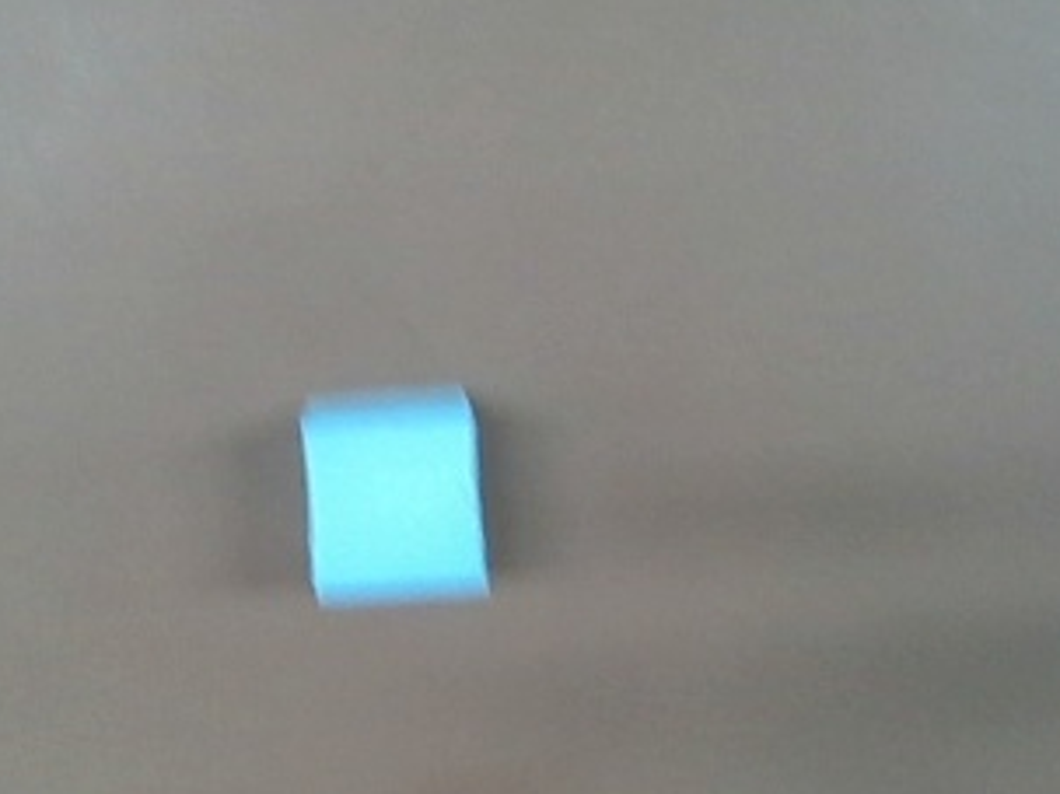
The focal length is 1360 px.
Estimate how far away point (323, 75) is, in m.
0.50
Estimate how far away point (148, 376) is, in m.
0.52
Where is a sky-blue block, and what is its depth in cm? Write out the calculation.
Location: (397, 536)
Edge pixels: (309, 503), (476, 489)
Size in the image = √((476 - 309)² + (503 - 489)²) = 168 px
Real size ≈ 5.8 cm
Depth = focal length · real size / size in the image = 1360 · 5.8 / 168 = 47.0 cm
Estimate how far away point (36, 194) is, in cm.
51.1
